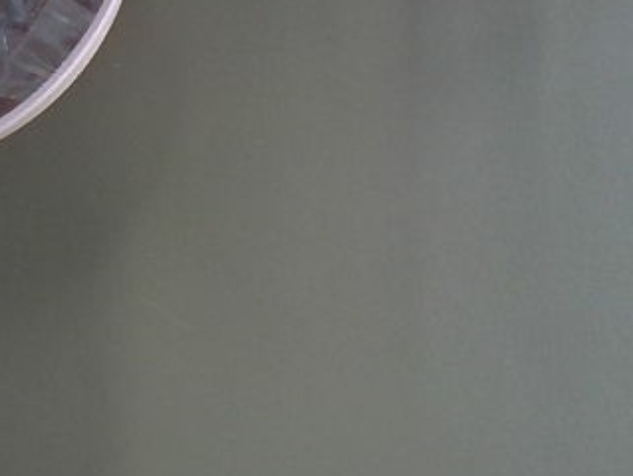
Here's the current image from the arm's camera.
| the surface at (153, 306) camera range | 14.8 inches |
| the surface at (407, 143) ↔ the surface at (475, 352) distance | 3.6 inches |
| depth at the surface at (22, 266) | 14.7 inches |
| the surface at (407, 143) camera depth | 15.1 inches |
| depth to the surface at (558, 86) | 15.3 inches |
| 3D distance between the surface at (552, 106) and the surface at (153, 306) | 7.3 inches |
